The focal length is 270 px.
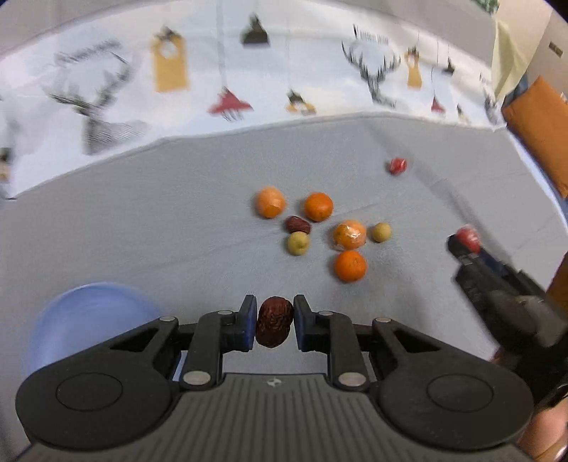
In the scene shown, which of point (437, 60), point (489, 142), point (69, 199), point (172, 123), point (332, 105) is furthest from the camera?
point (489, 142)

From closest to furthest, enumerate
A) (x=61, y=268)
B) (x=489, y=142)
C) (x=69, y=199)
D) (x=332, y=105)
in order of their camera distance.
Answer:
(x=61, y=268), (x=69, y=199), (x=332, y=105), (x=489, y=142)

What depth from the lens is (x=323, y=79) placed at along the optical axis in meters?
0.504

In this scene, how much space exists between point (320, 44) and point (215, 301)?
0.541 m

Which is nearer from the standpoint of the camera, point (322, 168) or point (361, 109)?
point (322, 168)

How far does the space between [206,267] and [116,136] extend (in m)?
0.296

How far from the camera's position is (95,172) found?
0.337 meters

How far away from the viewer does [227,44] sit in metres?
0.400

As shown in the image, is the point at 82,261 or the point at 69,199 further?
the point at 69,199

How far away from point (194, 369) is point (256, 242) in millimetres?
255

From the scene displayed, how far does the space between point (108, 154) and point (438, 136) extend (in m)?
0.710

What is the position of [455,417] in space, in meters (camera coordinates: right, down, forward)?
(0.040, 0.040, 0.038)

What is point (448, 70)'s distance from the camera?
22.51 inches

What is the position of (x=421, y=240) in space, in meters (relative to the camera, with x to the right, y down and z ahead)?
(0.216, 0.005, 0.353)

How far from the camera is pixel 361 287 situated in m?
0.303

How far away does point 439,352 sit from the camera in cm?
6.4

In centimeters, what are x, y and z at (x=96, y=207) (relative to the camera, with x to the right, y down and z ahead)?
(-25.3, -4.2, 30.7)

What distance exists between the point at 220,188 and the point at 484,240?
0.459 m

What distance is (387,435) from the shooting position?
0.128 ft

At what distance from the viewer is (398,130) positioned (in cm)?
49.7

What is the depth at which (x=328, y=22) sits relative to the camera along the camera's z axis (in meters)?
0.423

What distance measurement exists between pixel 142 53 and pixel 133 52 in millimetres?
18

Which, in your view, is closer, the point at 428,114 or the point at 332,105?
the point at 332,105
